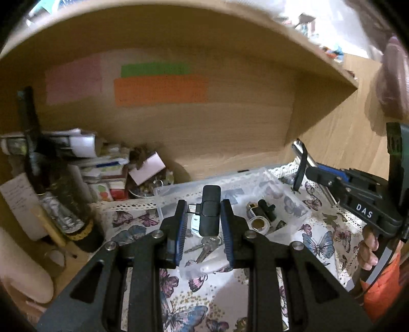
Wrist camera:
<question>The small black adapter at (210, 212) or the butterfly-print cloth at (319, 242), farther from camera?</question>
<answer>butterfly-print cloth</answer>
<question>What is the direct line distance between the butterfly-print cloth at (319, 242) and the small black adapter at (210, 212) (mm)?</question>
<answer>317</answer>
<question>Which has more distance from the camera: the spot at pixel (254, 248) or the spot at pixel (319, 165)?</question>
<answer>spot at pixel (319, 165)</answer>
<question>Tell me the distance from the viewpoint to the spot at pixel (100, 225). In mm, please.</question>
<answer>255</answer>
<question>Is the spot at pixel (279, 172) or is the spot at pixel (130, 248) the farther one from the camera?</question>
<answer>spot at pixel (279, 172)</answer>
